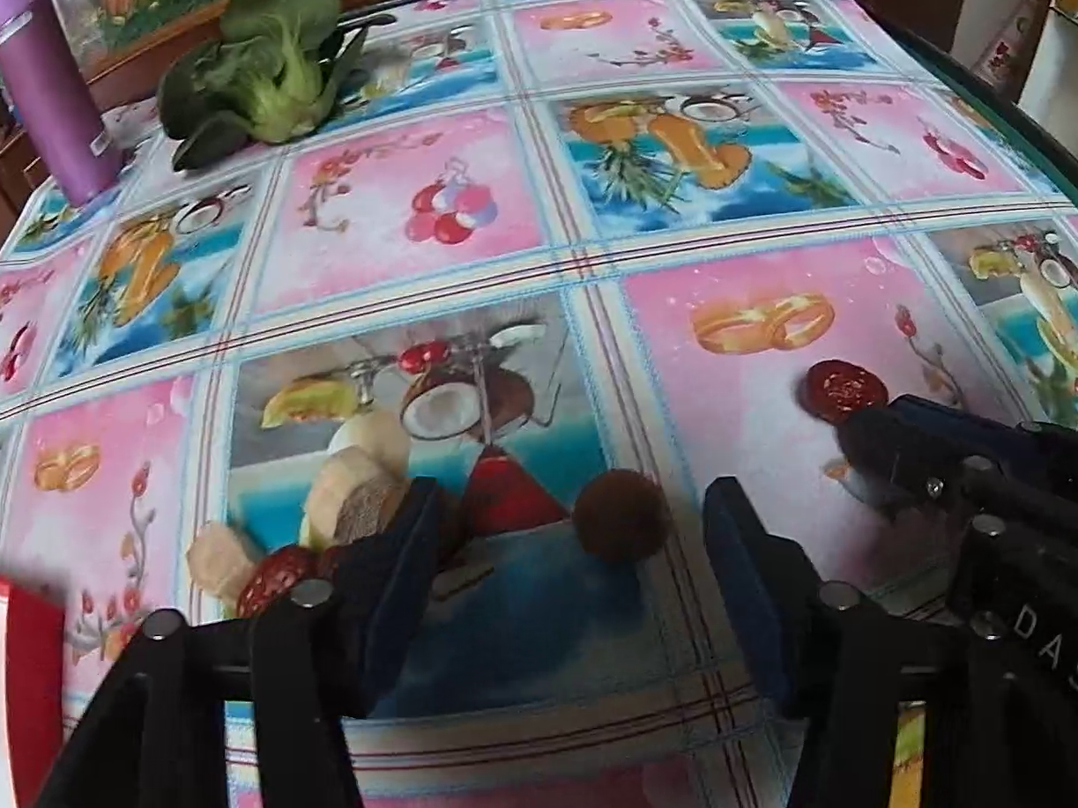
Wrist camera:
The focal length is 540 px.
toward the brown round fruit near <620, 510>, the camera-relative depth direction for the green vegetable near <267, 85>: closer
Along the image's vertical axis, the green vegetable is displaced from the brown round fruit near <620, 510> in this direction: up.
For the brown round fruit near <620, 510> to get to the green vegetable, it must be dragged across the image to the left.
